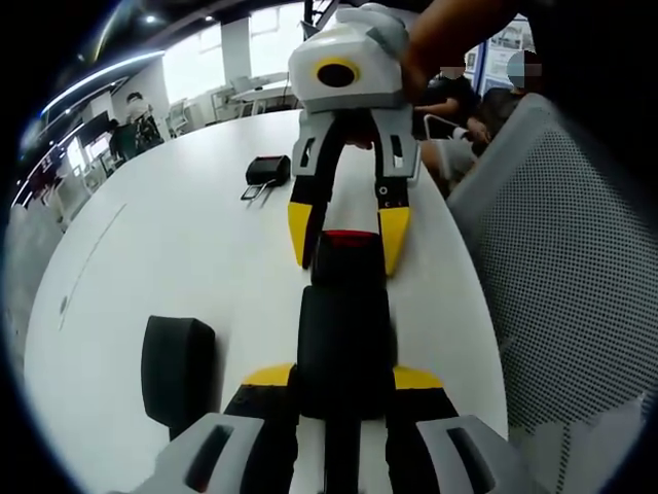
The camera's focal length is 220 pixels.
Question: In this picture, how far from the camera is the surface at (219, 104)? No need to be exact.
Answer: The estimated depth of the surface at (219, 104) from the camera is 328 centimeters.

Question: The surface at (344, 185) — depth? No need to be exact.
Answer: The depth at the surface at (344, 185) is 25 centimeters.

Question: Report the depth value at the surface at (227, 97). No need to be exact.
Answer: Along the camera's viewing axis, the surface at (227, 97) is 317 centimeters out.

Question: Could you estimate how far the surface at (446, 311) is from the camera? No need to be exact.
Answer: The surface at (446, 311) sits 15 centimeters from the camera.

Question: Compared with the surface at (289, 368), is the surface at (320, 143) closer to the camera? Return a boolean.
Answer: False

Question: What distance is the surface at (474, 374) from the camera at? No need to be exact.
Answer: Measured from the camera, the surface at (474, 374) is 12 centimeters away.

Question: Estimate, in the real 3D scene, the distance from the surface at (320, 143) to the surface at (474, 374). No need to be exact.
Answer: Between the surface at (320, 143) and the surface at (474, 374), the distance is 21 centimeters.

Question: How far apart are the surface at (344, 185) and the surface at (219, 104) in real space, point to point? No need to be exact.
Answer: Between the surface at (344, 185) and the surface at (219, 104), the distance is 529 centimeters.

